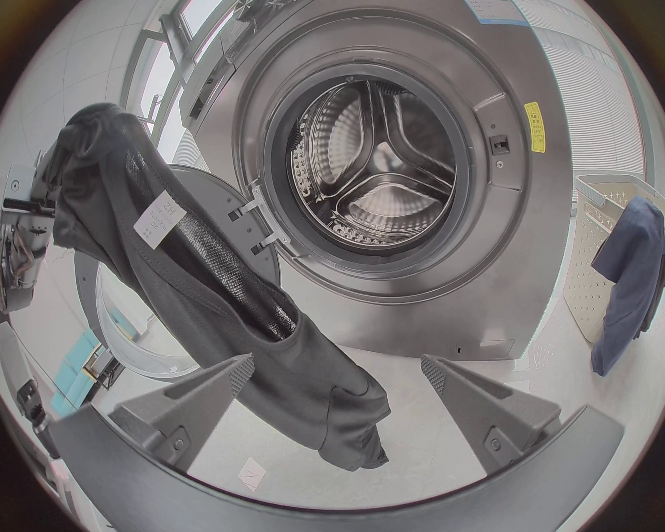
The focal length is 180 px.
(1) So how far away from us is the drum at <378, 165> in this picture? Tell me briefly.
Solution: The camera is separated from the drum at <378, 165> by 453 mm.
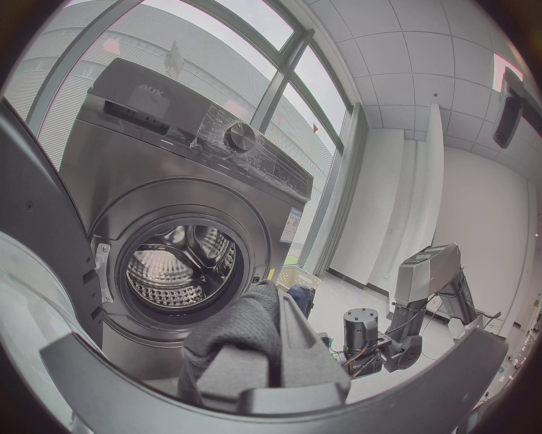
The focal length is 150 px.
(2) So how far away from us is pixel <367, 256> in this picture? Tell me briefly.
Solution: The camera is separated from pixel <367, 256> by 2017 mm.
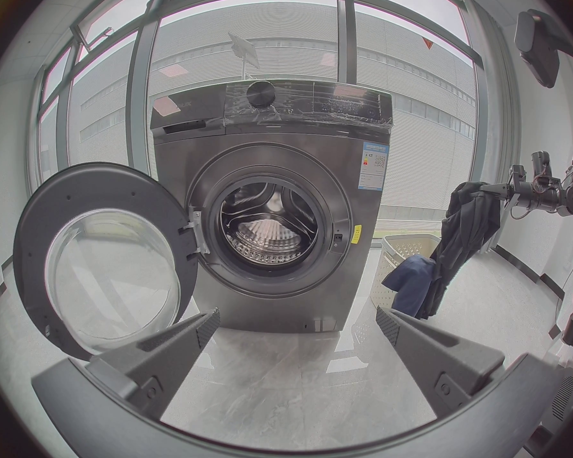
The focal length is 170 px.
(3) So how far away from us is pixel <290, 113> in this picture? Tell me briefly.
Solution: The camera is separated from pixel <290, 113> by 297 mm.
